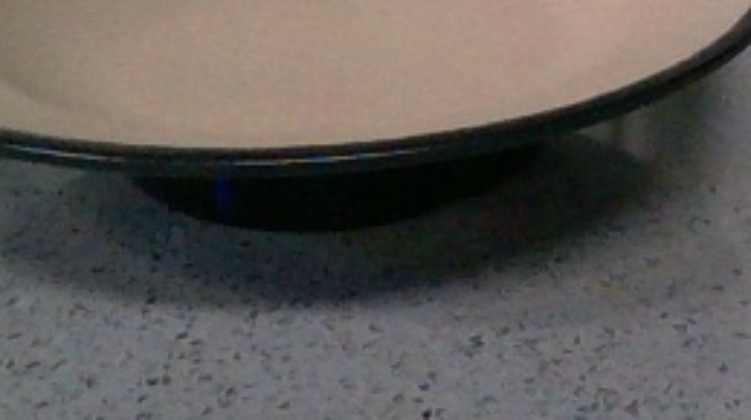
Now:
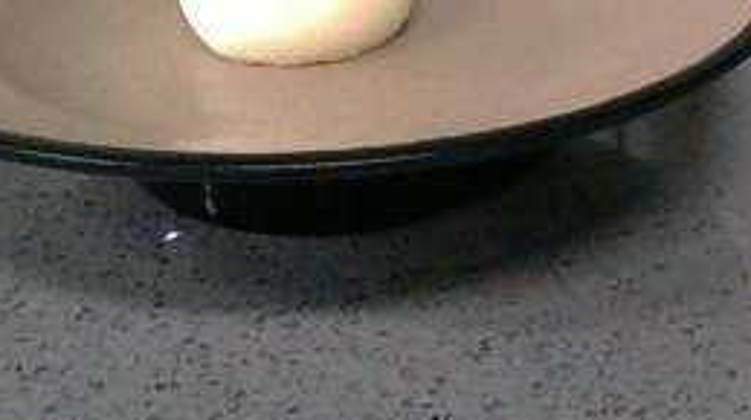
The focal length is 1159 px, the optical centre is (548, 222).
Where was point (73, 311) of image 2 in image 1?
[66, 307]
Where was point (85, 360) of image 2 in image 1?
[77, 356]
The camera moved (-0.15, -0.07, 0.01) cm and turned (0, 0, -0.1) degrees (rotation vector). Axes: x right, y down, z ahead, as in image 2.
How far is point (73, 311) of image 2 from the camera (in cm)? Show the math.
In image 1: (66, 307)
Lens distortion: small
Without the rotation = (66, 307) rotated by (0, 0, 0.1) degrees = (66, 306)
Shift in x = 66 − 73 = -7 px, too small to triangulate
Depth ≈ 23.5 cm
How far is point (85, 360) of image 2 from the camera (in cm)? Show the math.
In image 1: (77, 356)
Lens distortion: small
Without the rotation = (77, 356) rotated by (0, 0, 0.1) degrees = (77, 355)
Shift in x = 77 − 85 = -8 px, too small to triangulate
Depth ≈ 22.1 cm
